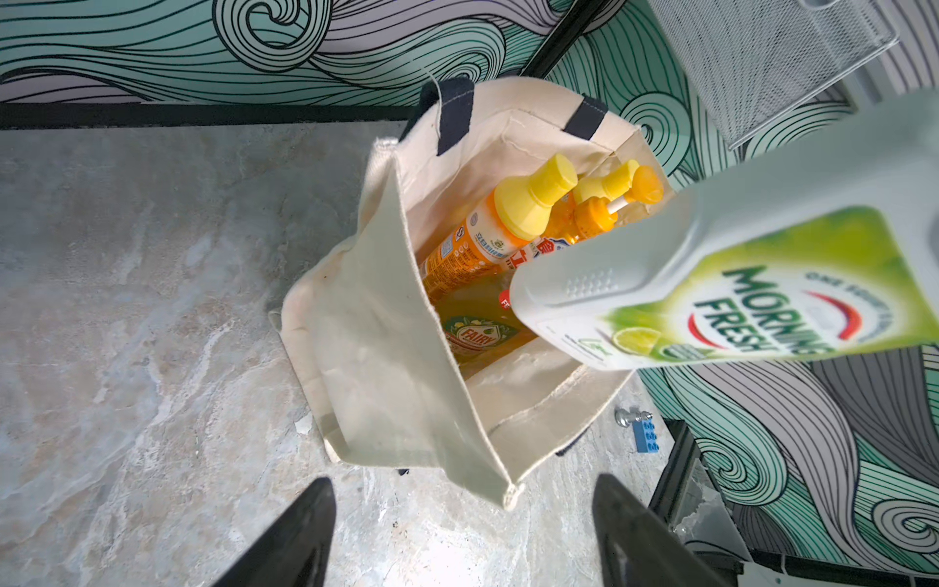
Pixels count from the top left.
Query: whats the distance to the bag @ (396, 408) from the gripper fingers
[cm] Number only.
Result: 11.1
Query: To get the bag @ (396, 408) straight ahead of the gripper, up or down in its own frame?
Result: down
